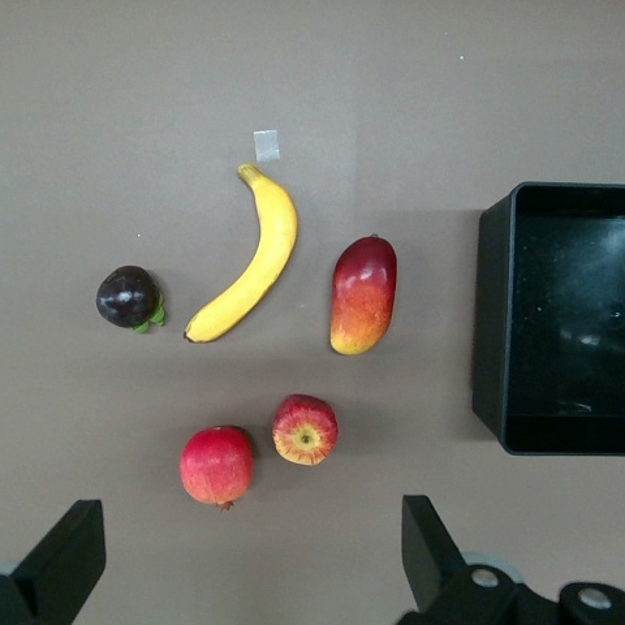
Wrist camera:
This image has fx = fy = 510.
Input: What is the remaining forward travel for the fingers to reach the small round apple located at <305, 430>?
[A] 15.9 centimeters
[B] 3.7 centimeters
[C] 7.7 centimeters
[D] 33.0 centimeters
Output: D
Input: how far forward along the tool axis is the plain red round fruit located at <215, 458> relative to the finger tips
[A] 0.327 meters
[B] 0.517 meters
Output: A
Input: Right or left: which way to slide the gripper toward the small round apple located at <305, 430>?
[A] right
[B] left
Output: A
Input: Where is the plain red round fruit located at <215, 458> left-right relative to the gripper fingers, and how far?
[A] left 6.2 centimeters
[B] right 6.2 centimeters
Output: A
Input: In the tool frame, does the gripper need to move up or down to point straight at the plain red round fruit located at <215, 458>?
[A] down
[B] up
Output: A
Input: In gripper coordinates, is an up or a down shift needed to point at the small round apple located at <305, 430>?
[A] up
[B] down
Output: B
